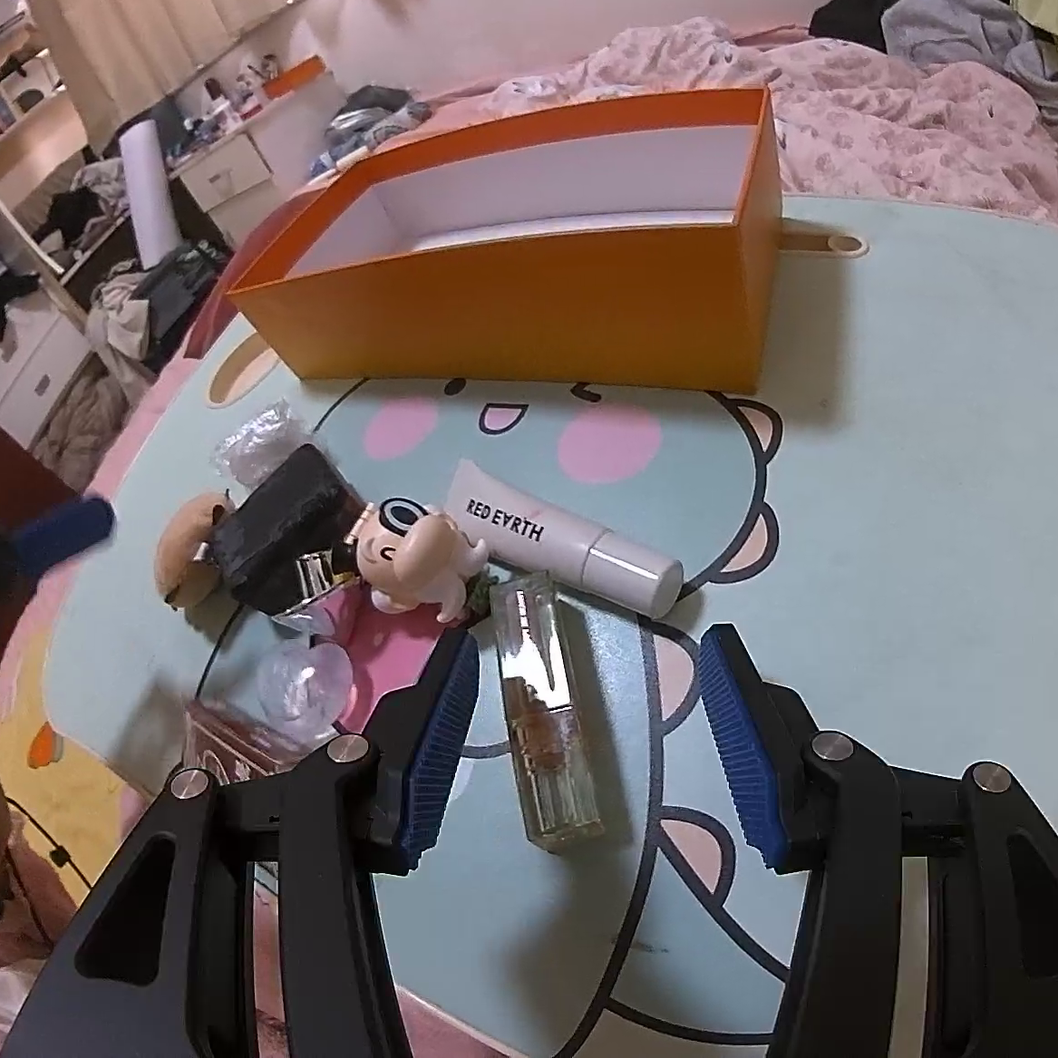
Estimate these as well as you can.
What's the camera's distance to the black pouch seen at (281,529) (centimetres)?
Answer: Looks like 17.0cm.
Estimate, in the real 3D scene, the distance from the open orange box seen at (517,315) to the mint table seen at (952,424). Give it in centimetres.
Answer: Best guess: 15.1cm.
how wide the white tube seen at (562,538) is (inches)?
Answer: Just about 0.7in.
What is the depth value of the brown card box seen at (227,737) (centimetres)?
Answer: Roughly 13.7cm from the viewpoint.
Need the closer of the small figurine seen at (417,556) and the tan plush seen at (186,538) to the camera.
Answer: Looks like the small figurine.
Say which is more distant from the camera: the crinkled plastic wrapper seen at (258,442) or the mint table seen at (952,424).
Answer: The farther one is the crinkled plastic wrapper.
